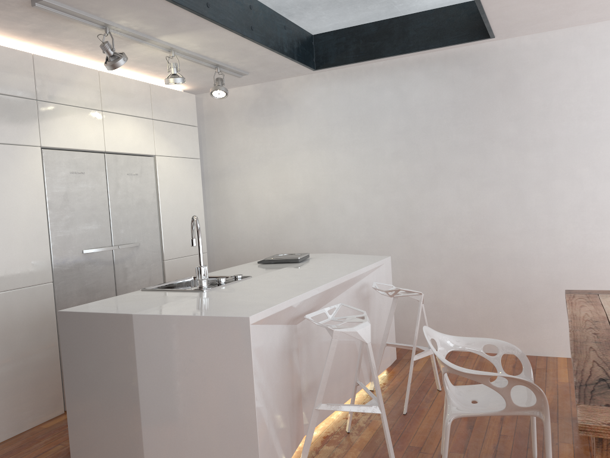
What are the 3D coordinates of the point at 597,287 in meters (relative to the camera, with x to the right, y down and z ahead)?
(2.21, 0.44, 3.99)

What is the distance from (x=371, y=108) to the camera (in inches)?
182

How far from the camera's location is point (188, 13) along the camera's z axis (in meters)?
3.16

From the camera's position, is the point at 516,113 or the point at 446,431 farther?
the point at 516,113

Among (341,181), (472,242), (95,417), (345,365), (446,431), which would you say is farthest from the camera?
(341,181)

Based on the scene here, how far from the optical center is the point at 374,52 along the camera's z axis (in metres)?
4.44

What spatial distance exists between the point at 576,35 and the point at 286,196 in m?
2.72

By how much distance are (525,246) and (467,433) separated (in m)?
1.81

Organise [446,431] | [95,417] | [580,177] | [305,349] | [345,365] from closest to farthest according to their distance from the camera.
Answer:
[446,431], [95,417], [305,349], [345,365], [580,177]

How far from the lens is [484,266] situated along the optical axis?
4.33m

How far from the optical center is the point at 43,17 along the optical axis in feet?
10.1

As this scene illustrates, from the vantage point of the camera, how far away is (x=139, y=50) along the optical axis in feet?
12.5

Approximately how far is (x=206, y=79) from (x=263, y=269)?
2.13 m

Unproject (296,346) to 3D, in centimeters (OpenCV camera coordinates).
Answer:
(-5, 63, 285)

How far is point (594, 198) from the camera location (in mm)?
3953

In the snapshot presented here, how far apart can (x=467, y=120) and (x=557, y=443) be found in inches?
99.2

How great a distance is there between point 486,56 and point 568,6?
78cm

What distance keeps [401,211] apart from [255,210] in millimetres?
1464

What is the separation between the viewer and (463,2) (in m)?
4.11

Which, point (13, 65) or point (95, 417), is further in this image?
point (13, 65)

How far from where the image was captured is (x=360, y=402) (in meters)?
3.49

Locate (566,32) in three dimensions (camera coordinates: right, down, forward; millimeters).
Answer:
(1957, -1467, 3949)

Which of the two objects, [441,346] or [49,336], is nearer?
[441,346]
